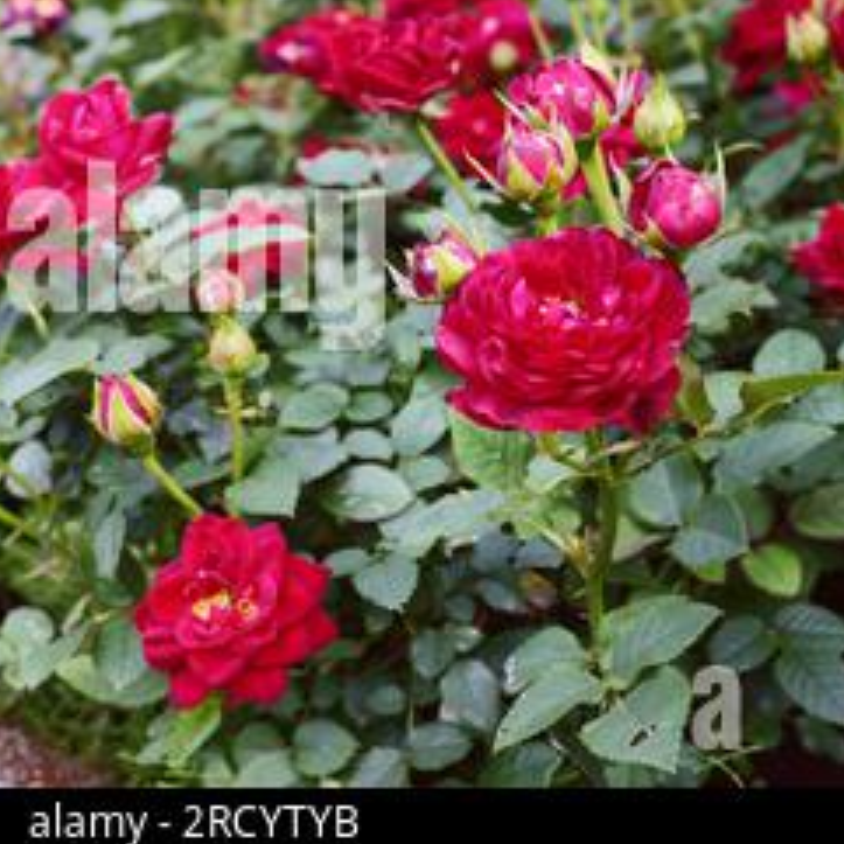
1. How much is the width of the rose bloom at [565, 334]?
~5.6 cm
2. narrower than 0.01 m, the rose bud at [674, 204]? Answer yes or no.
No
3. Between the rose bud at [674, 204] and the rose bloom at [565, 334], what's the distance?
~5.1 cm
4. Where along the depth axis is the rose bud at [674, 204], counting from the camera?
~57.1 cm
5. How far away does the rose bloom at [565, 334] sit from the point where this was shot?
~54.2 cm
